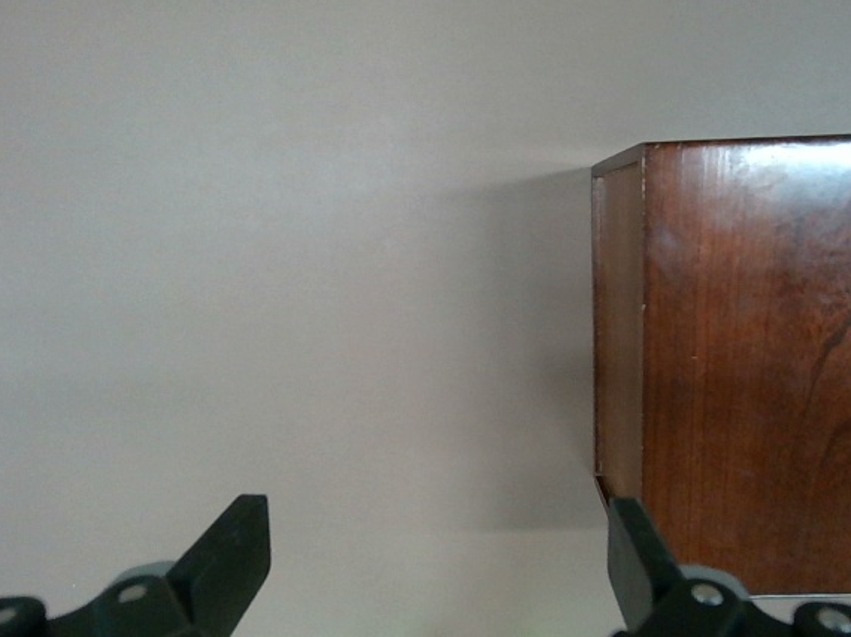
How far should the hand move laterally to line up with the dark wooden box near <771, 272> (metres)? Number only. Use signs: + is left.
-0.216
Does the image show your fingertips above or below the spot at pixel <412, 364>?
below
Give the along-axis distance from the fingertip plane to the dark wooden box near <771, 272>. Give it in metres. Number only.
0.244
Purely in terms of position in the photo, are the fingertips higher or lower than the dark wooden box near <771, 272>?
lower
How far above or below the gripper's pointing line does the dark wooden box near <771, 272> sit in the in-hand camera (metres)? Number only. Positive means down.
-0.067
